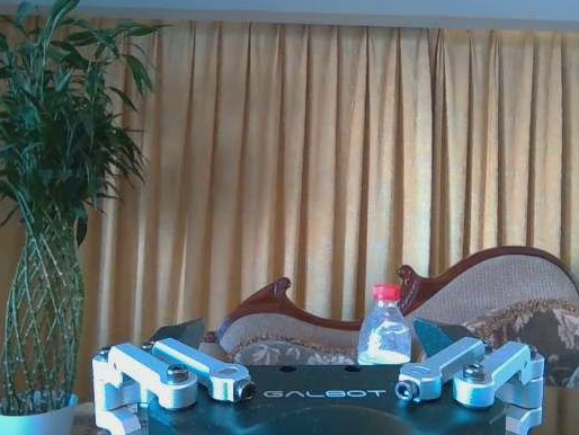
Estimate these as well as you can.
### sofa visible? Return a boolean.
true

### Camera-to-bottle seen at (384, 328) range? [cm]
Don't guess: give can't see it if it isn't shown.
54 centimeters

